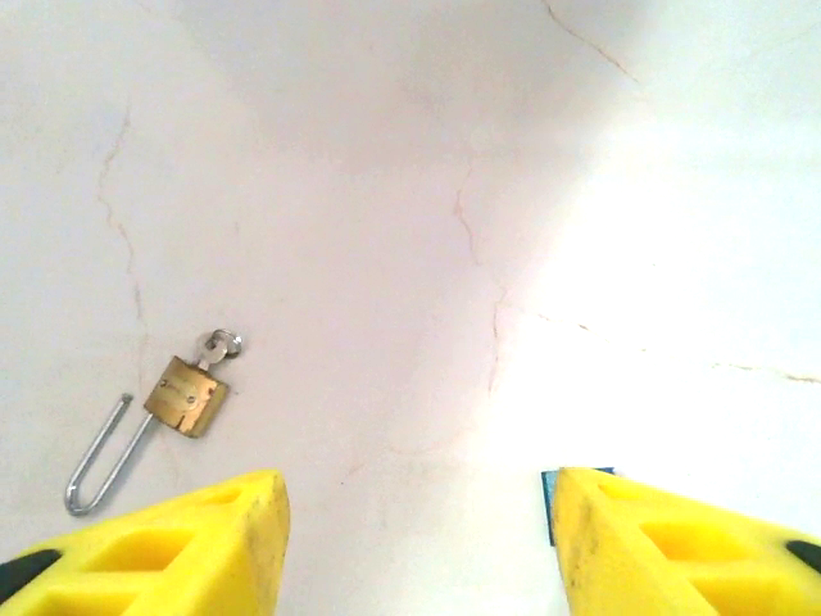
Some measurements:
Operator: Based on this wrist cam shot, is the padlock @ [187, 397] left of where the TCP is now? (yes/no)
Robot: Yes.
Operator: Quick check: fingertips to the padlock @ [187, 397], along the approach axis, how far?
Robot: 106 mm in the pointing direction.
